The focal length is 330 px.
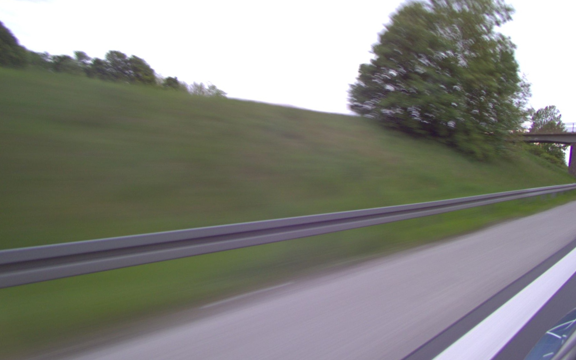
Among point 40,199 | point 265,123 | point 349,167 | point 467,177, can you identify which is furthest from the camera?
point 467,177

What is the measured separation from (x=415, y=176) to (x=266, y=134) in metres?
7.41

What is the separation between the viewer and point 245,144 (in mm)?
11735

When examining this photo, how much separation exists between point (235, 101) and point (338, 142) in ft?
17.8

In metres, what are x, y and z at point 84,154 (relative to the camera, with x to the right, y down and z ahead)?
(-4.73, -0.57, 7.73)

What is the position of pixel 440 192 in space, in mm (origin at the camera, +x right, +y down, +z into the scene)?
(6613, 504, 14340)

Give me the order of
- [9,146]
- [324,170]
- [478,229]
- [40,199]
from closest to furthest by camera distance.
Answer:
[40,199]
[9,146]
[478,229]
[324,170]

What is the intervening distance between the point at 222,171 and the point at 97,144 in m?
3.23

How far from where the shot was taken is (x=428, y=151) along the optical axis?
2105 cm

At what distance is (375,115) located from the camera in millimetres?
25178

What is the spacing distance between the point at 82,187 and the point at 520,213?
12.9 meters

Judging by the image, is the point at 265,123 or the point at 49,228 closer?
the point at 49,228

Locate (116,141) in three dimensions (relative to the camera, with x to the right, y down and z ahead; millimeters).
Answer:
(-4577, -995, 8866)

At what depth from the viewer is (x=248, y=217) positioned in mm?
8050

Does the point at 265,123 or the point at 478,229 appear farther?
the point at 265,123

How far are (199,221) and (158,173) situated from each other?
186 cm

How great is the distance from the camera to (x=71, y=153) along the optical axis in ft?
24.5

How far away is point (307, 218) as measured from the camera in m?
8.43

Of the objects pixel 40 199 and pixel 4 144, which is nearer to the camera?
pixel 40 199

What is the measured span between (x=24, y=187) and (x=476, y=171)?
874 inches

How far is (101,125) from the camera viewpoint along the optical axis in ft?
30.8

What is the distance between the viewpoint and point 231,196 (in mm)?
8766

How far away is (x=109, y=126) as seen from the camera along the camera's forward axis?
9.43 metres
